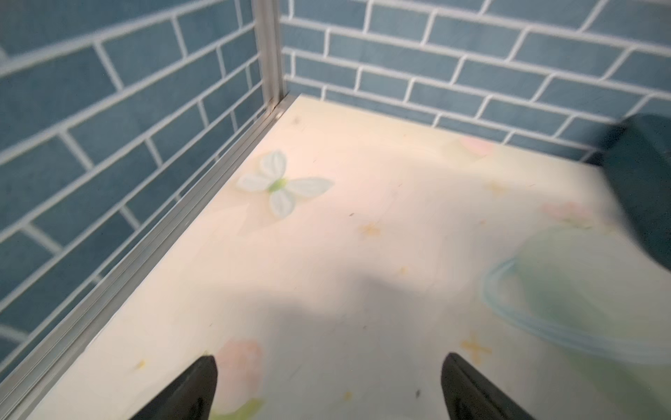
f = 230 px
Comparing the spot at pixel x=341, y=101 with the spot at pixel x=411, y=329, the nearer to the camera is the spot at pixel x=411, y=329.
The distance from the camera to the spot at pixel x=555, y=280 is 24cm.
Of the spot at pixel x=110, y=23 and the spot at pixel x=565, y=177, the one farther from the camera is the spot at pixel x=565, y=177.
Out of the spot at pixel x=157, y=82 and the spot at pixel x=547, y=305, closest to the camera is the spot at pixel x=547, y=305.
